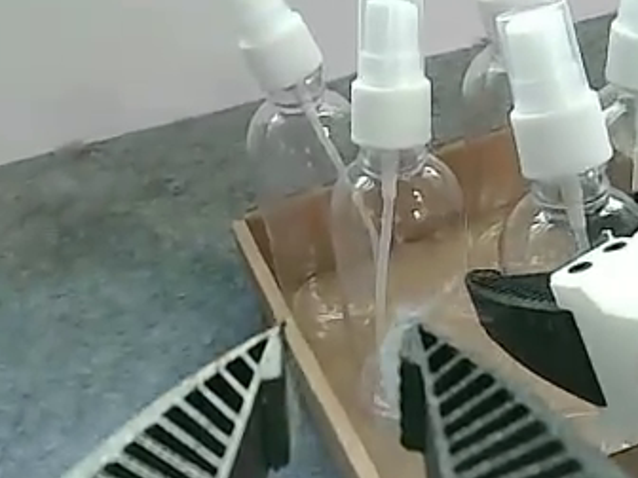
- Give me the range from the camera to the tilted bottle near (x=291, y=145).
A: 626 mm
B: 291 mm
- B
- closer to camera: pixel (x=54, y=73) or the cardboard box near (x=262, y=274)?
A: pixel (x=54, y=73)
B: the cardboard box near (x=262, y=274)
- B
- Which has more distance from the camera: pixel (x=283, y=124) or pixel (x=367, y=44)?
A: pixel (x=283, y=124)
B: pixel (x=367, y=44)
- A
- depth from camera for pixel (x=114, y=427)
A: 167 mm
B: 314 mm
- B
- What's nearer the camera in this picture, pixel (x=154, y=287) or pixel (x=16, y=112)?
A: pixel (x=154, y=287)
B: pixel (x=16, y=112)
- A
- Compute the depth of pixel (x=278, y=243) in camera coordinates.
A: 516 mm
B: 335 mm
- B
- I want to know how far pixel (x=367, y=44) is from the cardboard box near (x=262, y=274).
A: 104 mm
B: 351 mm
C: 191 mm
D: 57 mm
- A
